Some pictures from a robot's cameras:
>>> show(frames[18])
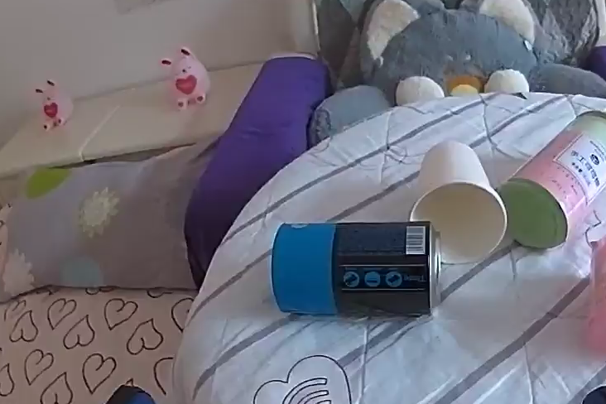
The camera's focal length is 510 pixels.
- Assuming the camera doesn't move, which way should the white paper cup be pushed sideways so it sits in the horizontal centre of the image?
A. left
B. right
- A. left
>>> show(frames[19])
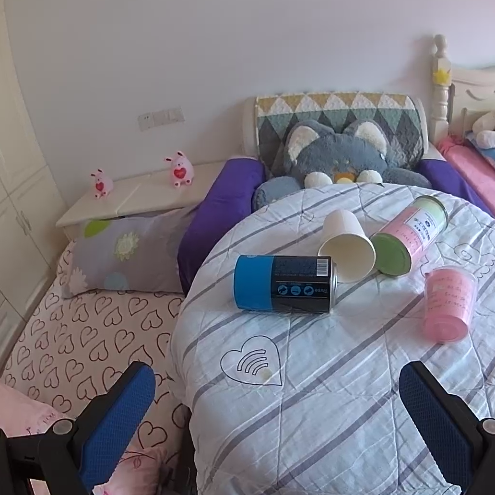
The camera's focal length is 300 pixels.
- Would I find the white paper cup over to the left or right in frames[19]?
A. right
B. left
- A. right
